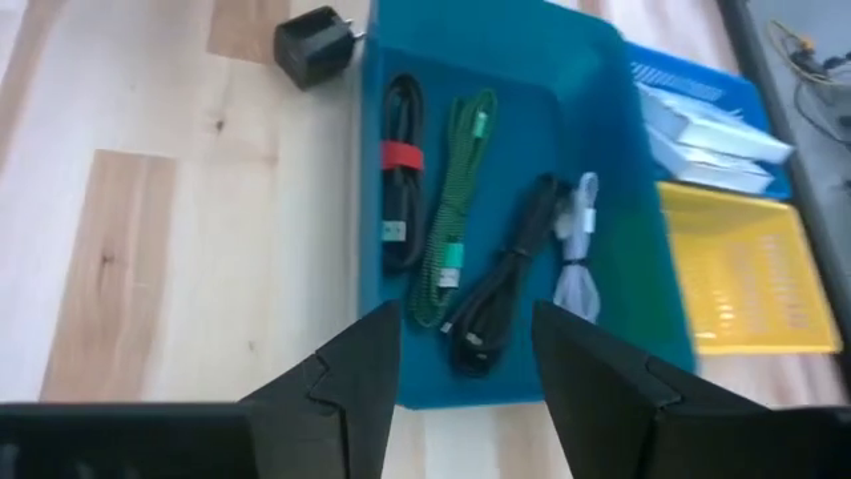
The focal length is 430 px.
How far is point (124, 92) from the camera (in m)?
0.241
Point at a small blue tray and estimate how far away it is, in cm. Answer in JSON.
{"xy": [527, 48], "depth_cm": 33.2}
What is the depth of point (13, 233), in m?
0.202
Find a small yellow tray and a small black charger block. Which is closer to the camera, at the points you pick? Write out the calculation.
Small yellow tray: at (754, 300), depth ~ 35.9 cm
Small black charger block: at (314, 39), depth ~ 26.9 cm
Comparison: 26.9 < 35.9
Closer: small black charger block
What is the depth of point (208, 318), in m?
0.221
